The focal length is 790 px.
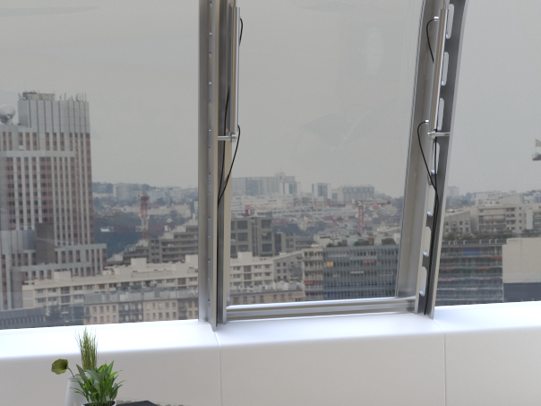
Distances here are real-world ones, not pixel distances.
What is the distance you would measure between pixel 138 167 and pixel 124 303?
3.16 ft

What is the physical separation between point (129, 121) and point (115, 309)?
51.4 inches

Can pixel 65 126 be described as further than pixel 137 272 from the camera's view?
No

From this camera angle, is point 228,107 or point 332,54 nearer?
point 228,107

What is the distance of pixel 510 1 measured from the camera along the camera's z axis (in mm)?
5425

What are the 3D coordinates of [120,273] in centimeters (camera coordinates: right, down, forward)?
(-102, 48, 535)

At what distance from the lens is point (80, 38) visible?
4.91m

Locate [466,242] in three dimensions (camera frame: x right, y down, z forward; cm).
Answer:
(142, 29, 585)

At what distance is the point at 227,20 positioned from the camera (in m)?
4.85

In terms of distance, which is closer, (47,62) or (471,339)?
(47,62)

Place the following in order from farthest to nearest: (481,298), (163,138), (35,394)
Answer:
1. (481,298)
2. (163,138)
3. (35,394)

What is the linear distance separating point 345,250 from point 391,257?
359 millimetres

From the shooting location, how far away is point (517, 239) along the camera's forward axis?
594 cm

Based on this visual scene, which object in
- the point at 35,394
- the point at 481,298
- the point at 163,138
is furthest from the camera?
the point at 481,298

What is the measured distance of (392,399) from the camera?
530cm

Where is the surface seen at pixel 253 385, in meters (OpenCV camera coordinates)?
(-0.11, 1.19, 5.10)

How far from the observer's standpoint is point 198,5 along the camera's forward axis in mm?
5002

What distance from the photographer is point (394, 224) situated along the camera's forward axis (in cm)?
569

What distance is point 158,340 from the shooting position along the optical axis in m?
5.10

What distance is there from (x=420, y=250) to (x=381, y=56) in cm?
134

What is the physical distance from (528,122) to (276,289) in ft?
6.93

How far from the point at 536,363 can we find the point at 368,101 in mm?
2144

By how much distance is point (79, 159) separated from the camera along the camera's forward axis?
510 cm
